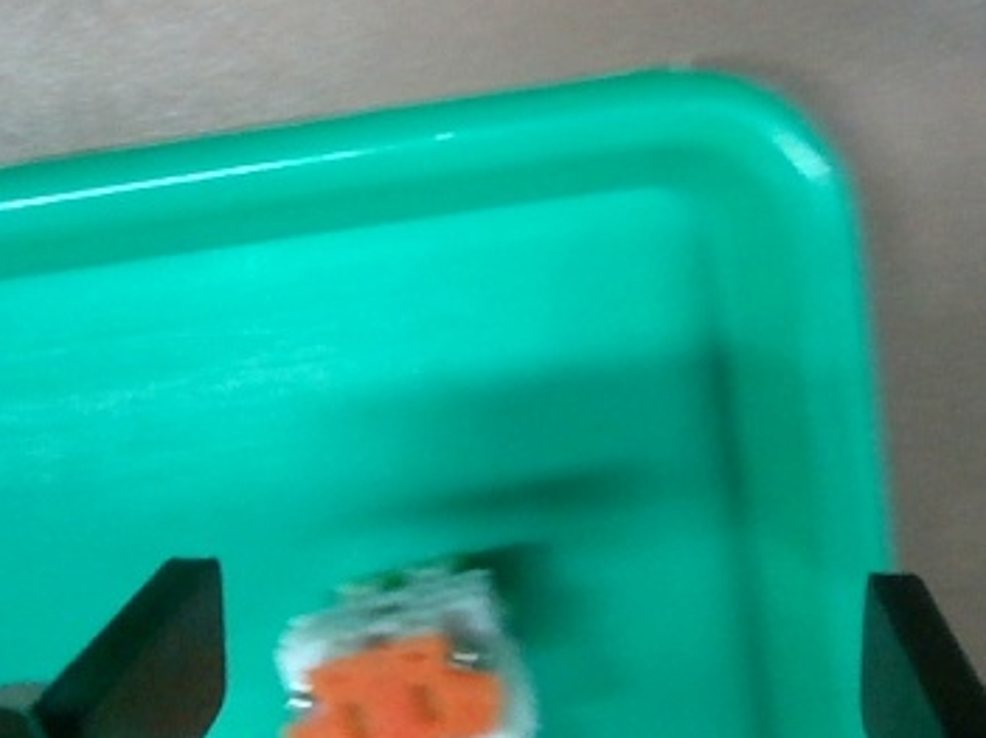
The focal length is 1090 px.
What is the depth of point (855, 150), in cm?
19.8
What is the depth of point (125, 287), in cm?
19.5
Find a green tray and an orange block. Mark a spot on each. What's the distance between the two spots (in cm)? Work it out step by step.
Green tray: pixel (46, 383), depth ≈ 19.7 cm
Orange block: pixel (411, 719), depth ≈ 17.8 cm
Difference across the image ≈ 8.8 cm
Depth difference = 19.7 − 17.8 = 1.9 cm
Total distance = √(difference across the image² + depth difference²) = √(8.8² + 1.9²) = 9.0 cm
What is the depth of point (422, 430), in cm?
20.2
